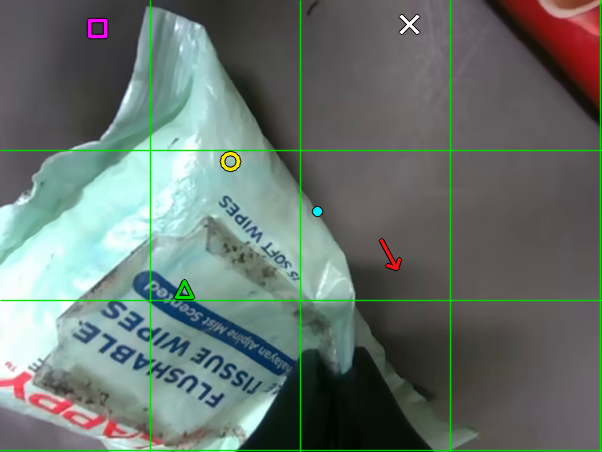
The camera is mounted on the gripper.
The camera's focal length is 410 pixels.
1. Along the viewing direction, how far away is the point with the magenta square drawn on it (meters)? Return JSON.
{"result_m": 0.090}
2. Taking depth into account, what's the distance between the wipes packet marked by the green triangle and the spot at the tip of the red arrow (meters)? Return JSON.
{"result_m": 0.050}
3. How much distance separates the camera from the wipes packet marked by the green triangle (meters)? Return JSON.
{"result_m": 0.084}
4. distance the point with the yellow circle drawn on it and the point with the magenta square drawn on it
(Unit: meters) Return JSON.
{"result_m": 0.042}
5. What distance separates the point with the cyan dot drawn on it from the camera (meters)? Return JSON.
{"result_m": 0.096}
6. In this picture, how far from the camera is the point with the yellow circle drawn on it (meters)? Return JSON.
{"result_m": 0.082}
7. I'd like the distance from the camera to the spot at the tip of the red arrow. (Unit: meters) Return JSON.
{"result_m": 0.100}
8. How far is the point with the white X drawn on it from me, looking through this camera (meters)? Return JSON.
{"result_m": 0.080}
